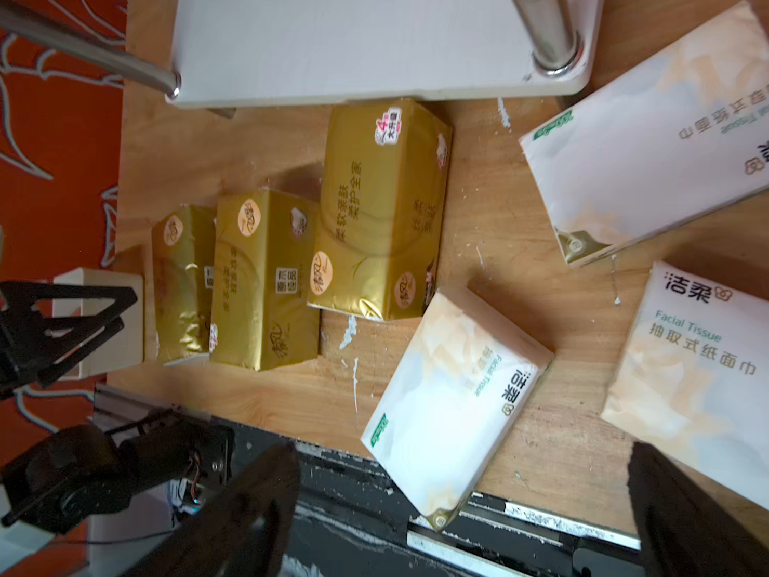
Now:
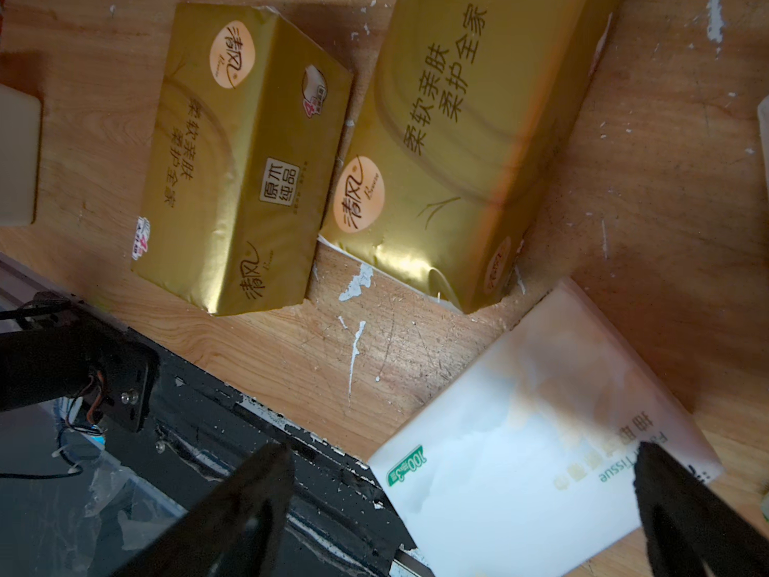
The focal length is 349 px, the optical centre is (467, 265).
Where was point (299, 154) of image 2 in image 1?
[295, 260]
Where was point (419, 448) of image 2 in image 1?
[384, 415]
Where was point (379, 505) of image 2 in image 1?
[390, 490]
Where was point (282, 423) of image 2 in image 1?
[319, 452]
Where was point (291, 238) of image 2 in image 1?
[300, 313]
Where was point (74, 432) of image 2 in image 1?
[183, 511]
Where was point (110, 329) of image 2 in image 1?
[200, 420]
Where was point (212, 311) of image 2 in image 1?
[257, 368]
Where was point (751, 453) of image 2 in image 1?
[594, 365]
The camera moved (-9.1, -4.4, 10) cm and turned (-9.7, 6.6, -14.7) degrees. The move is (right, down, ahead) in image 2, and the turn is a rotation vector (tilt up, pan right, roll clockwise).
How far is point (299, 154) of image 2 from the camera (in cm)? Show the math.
Same point in image 1: (295, 260)
Lens distortion: small
Corrected for the turn = (295, 260) rotated by (9.7, -6.6, 14.7) degrees = (252, 145)
Disparity in x = 252 - 299 = -47 px
Pixels from centre = 252 - 467 = -215 px
Depth = (focal length × move right - pixels from centre × move ahead) / disparity = (349 × (-9.1) - (-215) × 10) / (-47) = (-3175.9 - (-2150)) / (-47) = -1025.9 / (-47) = 21.8 cm
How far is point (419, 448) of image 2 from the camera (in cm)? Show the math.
Same point in image 1: (384, 415)
Lens distortion: small, but non-square pixels can throw off triangulation
Depth ≈ 16.6 cm
